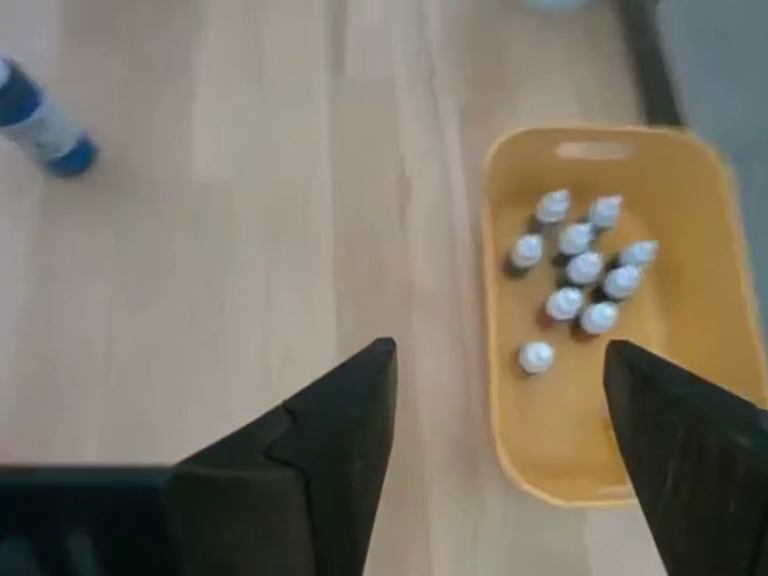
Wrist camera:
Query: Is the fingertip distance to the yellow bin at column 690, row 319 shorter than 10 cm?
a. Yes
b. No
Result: b. No
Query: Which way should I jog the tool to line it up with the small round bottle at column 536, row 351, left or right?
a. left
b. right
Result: b. right
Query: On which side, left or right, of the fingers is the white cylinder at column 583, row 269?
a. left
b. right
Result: b. right
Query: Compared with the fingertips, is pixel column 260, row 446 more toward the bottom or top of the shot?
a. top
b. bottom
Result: b. bottom
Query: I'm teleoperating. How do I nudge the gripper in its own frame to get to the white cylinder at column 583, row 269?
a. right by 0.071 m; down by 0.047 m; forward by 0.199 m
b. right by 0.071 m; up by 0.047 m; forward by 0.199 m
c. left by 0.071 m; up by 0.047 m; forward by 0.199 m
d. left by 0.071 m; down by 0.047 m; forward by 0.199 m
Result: a. right by 0.071 m; down by 0.047 m; forward by 0.199 m
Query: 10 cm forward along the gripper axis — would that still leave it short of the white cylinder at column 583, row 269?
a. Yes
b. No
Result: a. Yes
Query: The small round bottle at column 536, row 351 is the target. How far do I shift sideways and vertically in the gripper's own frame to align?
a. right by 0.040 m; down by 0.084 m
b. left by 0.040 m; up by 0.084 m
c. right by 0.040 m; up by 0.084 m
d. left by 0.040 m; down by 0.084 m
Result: a. right by 0.040 m; down by 0.084 m
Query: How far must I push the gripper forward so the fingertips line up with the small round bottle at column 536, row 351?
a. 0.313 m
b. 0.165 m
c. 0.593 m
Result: b. 0.165 m
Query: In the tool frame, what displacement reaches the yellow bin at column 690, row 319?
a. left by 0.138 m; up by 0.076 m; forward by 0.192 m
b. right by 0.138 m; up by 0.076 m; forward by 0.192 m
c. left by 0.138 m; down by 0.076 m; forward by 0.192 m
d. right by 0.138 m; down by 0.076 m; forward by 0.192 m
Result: d. right by 0.138 m; down by 0.076 m; forward by 0.192 m
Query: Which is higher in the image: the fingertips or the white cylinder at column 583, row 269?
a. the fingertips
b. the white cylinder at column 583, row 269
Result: b. the white cylinder at column 583, row 269
